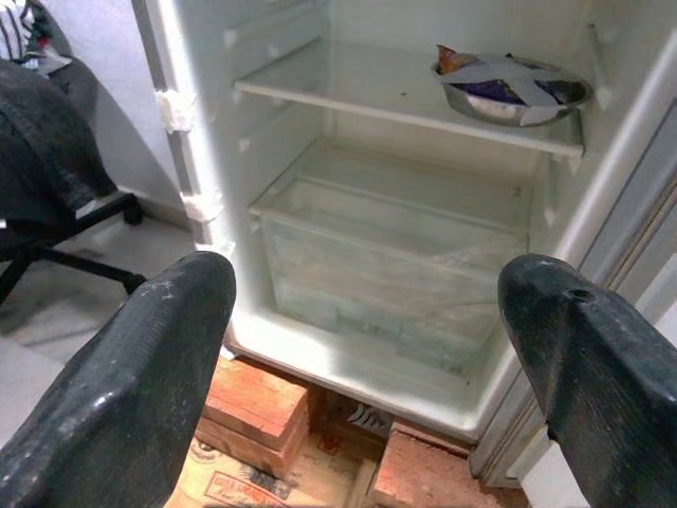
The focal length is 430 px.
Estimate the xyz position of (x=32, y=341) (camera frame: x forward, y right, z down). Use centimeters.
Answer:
(95.3, -70.6, 21.1)

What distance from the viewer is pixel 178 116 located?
44.3cm

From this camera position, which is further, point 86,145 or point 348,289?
point 86,145

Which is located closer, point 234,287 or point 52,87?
point 234,287

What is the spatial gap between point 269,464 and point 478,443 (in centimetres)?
36.8

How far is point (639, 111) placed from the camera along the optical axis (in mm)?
291

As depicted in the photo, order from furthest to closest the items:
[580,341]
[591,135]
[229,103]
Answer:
[229,103], [591,135], [580,341]

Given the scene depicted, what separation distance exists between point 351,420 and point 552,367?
2.723 ft

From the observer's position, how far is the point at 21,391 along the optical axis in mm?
867

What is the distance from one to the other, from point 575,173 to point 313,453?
2.183 ft

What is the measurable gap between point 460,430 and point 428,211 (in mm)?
323

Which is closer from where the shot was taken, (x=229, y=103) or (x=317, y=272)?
(x=229, y=103)

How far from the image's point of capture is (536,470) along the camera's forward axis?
1.657 ft

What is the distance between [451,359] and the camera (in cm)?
65.5

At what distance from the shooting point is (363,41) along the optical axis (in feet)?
2.13

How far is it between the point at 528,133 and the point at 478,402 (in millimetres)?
379

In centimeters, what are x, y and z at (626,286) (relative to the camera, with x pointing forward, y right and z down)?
(31.6, 21.3, 2.8)

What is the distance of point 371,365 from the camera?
677mm

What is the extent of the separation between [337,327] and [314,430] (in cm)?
25.3

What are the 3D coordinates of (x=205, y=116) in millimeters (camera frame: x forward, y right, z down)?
(468, -152, -146)

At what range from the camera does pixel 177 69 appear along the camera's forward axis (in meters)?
0.42

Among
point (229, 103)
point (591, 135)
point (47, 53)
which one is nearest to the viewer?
point (591, 135)

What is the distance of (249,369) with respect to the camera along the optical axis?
71.9 cm
